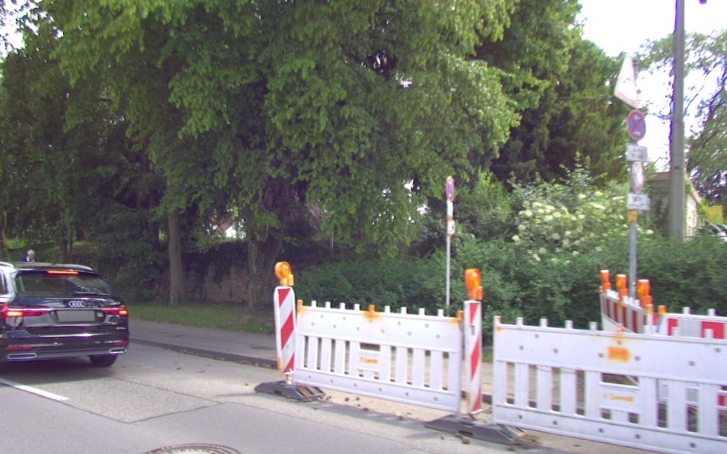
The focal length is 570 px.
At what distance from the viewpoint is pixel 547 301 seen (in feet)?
31.2

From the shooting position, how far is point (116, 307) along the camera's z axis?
7.07m

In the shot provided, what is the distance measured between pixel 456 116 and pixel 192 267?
38.1 feet

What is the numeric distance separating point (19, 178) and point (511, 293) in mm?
18560

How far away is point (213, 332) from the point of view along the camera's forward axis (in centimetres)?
1161

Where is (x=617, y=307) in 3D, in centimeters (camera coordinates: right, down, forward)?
(325, 102, 772)

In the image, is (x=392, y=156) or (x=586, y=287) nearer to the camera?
(x=586, y=287)

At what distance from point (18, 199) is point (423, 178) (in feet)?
56.3

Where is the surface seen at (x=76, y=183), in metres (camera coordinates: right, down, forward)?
(-9.54, -1.41, 18.33)

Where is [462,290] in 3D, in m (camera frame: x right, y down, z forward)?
(1.62, 1.04, 9.71)

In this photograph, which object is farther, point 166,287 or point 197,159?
point 166,287

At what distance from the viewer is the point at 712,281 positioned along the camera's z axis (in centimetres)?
908

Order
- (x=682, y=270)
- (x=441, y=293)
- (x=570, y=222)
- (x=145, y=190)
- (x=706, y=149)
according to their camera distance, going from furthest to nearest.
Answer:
(x=706, y=149)
(x=145, y=190)
(x=570, y=222)
(x=441, y=293)
(x=682, y=270)

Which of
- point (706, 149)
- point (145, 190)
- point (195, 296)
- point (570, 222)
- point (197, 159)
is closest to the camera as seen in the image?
point (570, 222)

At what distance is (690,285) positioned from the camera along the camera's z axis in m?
8.79

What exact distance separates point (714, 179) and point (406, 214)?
81239 millimetres

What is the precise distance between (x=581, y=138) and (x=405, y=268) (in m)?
16.0

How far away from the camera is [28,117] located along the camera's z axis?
2046 centimetres

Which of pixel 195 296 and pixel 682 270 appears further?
pixel 195 296

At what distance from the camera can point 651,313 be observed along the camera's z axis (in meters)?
6.46

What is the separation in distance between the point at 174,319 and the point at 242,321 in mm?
1598

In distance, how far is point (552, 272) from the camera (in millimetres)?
9677

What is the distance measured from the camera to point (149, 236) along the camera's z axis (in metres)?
17.3
